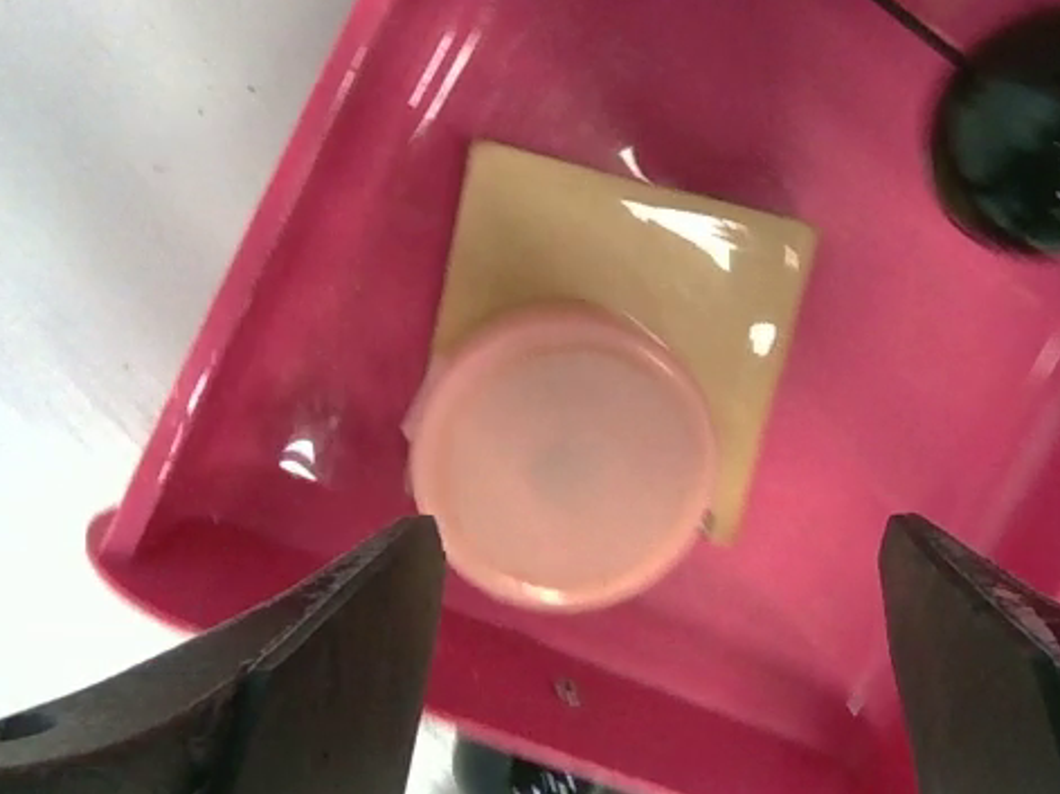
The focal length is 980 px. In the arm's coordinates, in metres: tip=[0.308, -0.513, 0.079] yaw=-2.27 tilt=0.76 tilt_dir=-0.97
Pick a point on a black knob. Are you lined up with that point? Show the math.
Black knob: at (1058, 102)
Going straight down, the gripper lands at: (626, 494)
Gap right in the image ≈ 0.035 m
Gap up in the image ≈ 0.058 m
Image right, in the arm's axes = (cos(yaw), sin(yaw)) = (cos(-2.27), sin(-2.27)) = (-0.644, -0.765)
Image up, in the arm's axes = (-sin(yaw), cos(yaw)) = (0.765, -0.644)
Move = gap right × image right + gap up × image up = 0.035 × (-0.644, -0.765) + 0.058 × (0.765, -0.644) = (0.022, -0.064) m
New position = tip + move = (0.308, -0.513) + (0.022, -0.064) = (0.330, -0.577) m
Length of the move = √(0.022² + (-0.064)²) = 0.068 m
Lined up (within 0.02 m)? 0.068 ≥ 0.02, so no
